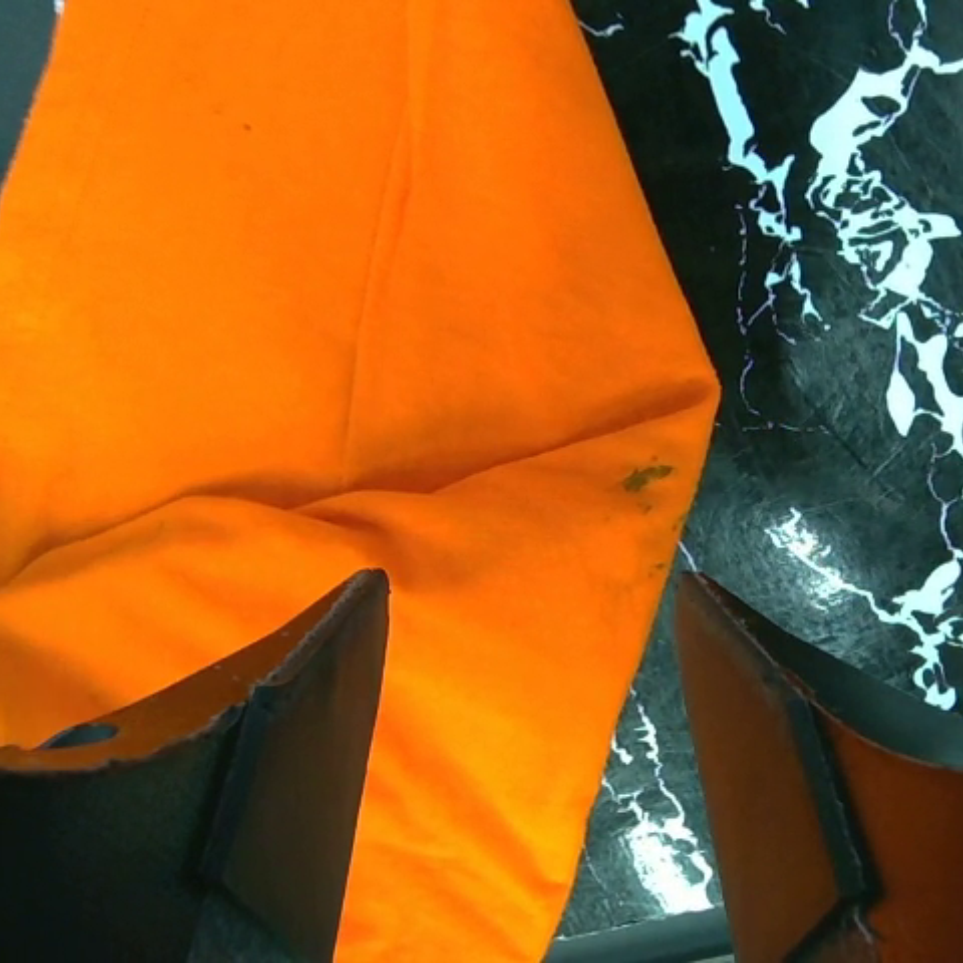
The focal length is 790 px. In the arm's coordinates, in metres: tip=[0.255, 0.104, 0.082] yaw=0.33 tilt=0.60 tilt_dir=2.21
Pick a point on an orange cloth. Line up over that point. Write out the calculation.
Orange cloth: pixel (326, 309)
Going straight down, the gripper lands at: (572, 505)
Offset right in the image: about -0.070 m
Offset up in the image: about 0.046 m
Image right, in the arm's axes = (cos(yaw), sin(yaw)) = (cos(0.33), sin(0.33)) = (0.946, 0.324)
Image up, in the arm's axes = (-sin(yaw), cos(yaw)) = (-0.324, 0.946)
Move = offset right * image right + offset up * image up = -0.070 * (0.946, 0.324) + 0.046 * (-0.324, 0.946) = (-0.081, 0.021) m
New position = tip + move = (0.255, 0.104) + (-0.081, 0.021) = (0.174, 0.125) m
Length of the move = sqrt((-0.081)^2 + 0.021^2) = 0.084 m
Lined up to begin with (within 0.02 m)? 0.084 >= 0.02, so no
